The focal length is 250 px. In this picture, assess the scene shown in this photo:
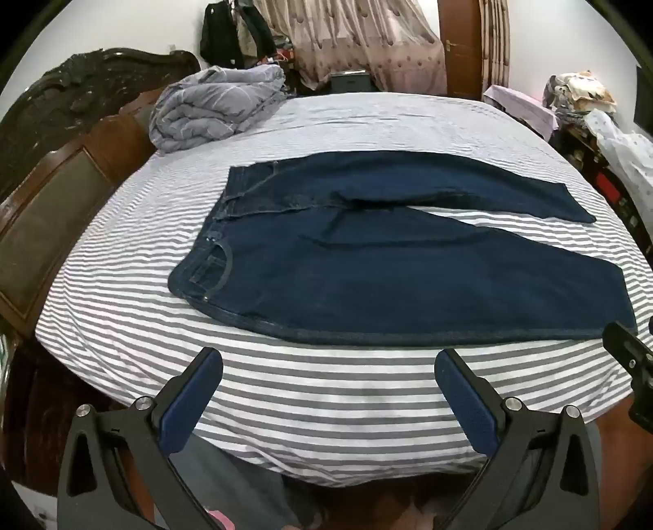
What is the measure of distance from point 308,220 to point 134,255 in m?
0.393

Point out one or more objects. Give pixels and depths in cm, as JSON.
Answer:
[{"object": "striped bed", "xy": [122, 318], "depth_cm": 33.3}]

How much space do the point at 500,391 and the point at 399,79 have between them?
11.799 feet

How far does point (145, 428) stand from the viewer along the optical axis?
0.053m

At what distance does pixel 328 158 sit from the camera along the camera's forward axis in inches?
19.75

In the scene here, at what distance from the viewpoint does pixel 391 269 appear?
32.8cm

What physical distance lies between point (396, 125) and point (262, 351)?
777 mm

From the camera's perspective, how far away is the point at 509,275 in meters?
0.295

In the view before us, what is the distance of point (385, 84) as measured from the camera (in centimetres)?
255.4

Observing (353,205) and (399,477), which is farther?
(353,205)

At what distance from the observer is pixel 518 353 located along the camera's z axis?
0.231 meters

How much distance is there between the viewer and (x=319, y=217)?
1.282ft

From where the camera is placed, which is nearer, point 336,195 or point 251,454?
point 251,454

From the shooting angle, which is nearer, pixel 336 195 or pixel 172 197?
pixel 336 195

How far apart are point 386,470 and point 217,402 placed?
199 mm

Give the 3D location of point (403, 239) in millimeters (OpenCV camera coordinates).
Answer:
(119, -51, 358)

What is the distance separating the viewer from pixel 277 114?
94.7 cm

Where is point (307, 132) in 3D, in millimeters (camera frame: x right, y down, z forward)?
(-52, -457, 719)
